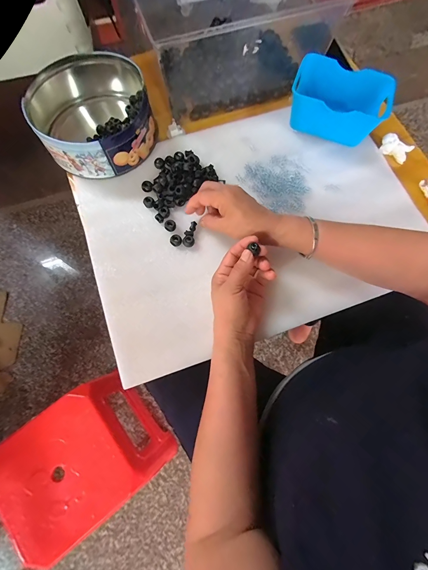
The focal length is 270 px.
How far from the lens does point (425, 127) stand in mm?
1132

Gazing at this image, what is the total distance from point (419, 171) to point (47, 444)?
888mm

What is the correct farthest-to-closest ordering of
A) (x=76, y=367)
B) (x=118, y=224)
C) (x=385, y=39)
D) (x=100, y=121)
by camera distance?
1. (x=385, y=39)
2. (x=76, y=367)
3. (x=100, y=121)
4. (x=118, y=224)

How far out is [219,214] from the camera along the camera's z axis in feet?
1.244

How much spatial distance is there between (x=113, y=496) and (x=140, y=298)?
0.428m

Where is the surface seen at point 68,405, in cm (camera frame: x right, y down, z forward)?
(-31.3, 26.0, 57.2)

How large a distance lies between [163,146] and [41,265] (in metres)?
0.757

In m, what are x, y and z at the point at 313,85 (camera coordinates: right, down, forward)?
(0.176, -0.351, 0.469)

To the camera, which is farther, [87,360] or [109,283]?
[87,360]

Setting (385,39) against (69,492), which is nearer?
(69,492)

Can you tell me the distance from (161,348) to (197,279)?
111 mm

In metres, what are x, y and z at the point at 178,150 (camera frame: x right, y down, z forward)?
(-0.060, -0.230, 0.454)

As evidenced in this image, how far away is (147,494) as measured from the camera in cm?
75.7

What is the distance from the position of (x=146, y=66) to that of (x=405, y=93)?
1501mm

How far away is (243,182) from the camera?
1.462 ft

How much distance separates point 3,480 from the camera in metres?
0.533

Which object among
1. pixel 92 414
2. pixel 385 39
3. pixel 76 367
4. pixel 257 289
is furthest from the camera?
pixel 385 39

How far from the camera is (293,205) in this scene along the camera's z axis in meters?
0.431

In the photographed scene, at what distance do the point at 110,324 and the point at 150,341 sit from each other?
0.057m

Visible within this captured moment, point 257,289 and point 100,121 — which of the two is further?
point 100,121

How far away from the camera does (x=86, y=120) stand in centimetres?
48.3

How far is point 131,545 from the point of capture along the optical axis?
2.349 feet

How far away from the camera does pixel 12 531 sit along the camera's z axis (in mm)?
515
